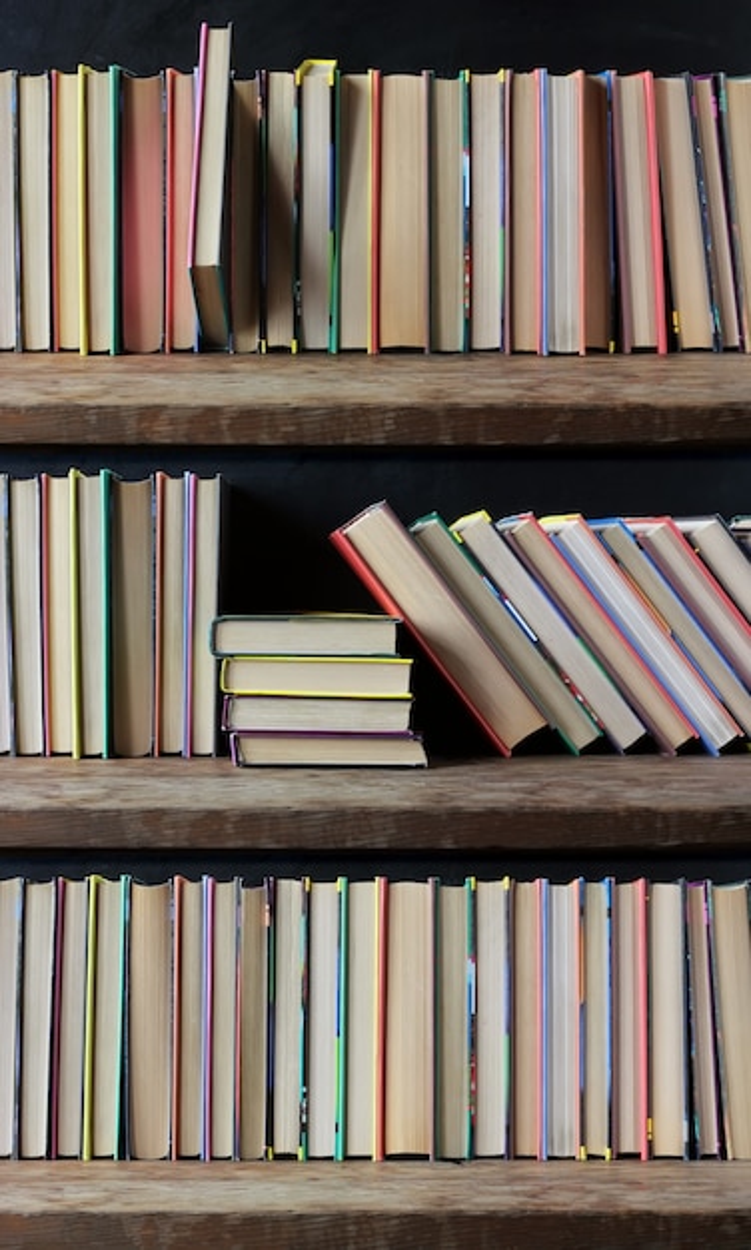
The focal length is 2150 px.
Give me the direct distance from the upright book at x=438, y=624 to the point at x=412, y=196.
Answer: approximately 0.32 m
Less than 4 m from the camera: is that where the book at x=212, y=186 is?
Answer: yep
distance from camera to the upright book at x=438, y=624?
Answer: approximately 1.61 m
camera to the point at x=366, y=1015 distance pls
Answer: approximately 1.60 m
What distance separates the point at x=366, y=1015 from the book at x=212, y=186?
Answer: approximately 0.62 m
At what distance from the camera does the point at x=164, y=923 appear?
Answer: approximately 1.61 m
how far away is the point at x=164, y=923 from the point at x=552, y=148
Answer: approximately 0.65 m
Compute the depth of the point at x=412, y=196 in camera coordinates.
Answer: approximately 1.63 m
